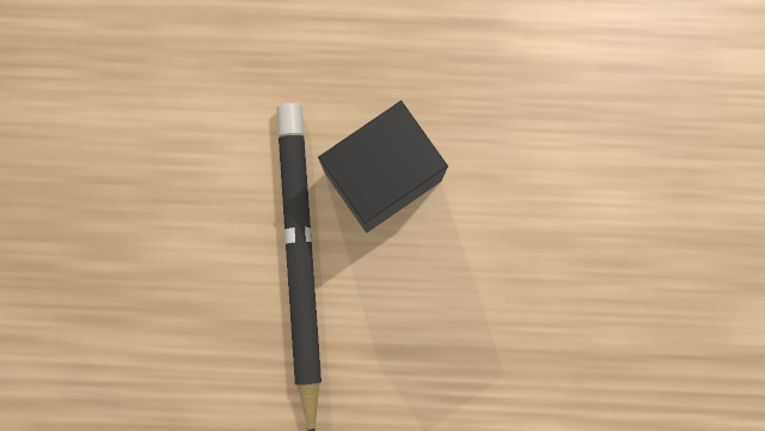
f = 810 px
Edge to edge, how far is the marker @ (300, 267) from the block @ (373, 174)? About 8mm.
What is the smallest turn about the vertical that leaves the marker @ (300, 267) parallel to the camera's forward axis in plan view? About 5°.
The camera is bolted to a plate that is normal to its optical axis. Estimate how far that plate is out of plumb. About 83°.
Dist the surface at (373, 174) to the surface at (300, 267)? About 57mm.
